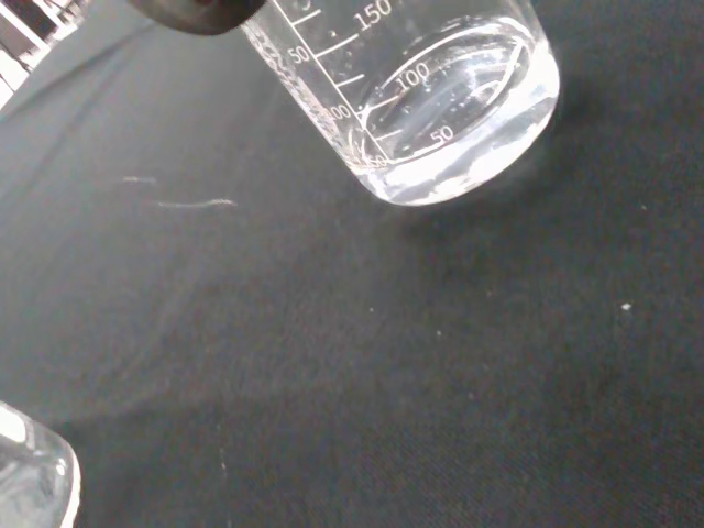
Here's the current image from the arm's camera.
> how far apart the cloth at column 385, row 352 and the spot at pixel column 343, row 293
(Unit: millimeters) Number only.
29
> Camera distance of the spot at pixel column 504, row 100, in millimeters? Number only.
175
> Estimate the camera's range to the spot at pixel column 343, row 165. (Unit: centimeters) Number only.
22.8
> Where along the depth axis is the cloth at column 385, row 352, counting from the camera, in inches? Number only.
6.3
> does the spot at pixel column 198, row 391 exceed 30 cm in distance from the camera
No.
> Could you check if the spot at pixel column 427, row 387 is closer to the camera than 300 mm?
Yes.
